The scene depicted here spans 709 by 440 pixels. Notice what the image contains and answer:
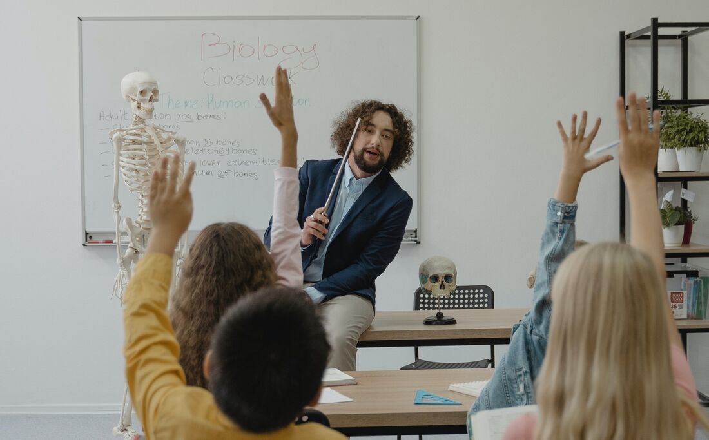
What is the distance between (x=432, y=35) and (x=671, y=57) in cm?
142

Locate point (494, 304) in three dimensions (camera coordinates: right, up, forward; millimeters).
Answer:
(746, -451, 3975)

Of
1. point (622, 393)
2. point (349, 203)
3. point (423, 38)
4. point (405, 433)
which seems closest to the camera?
point (622, 393)

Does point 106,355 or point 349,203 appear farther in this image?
point 106,355

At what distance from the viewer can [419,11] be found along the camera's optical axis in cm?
430

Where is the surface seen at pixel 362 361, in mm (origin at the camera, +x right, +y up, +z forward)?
(48, -849, 4453)

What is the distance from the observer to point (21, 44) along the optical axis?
4.28 metres

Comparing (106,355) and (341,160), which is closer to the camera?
(341,160)

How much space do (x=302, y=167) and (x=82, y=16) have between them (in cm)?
181

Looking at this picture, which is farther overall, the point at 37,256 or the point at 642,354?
the point at 37,256

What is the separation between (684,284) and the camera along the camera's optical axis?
4008 mm

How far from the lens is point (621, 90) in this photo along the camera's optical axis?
4.34m

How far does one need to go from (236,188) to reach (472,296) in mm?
1491

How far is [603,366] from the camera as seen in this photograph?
0.98m

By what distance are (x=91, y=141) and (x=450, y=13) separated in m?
2.20

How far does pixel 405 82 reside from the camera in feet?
14.1

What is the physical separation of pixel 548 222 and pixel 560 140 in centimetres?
299

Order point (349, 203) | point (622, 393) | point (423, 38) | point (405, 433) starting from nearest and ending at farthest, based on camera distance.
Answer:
point (622, 393)
point (405, 433)
point (349, 203)
point (423, 38)

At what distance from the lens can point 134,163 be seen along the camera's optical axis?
11.0 ft

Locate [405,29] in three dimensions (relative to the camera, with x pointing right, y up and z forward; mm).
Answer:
(291, 1097, 4273)

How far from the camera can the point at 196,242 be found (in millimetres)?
1640

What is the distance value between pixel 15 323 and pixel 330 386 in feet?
9.47

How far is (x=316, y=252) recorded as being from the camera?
3236mm
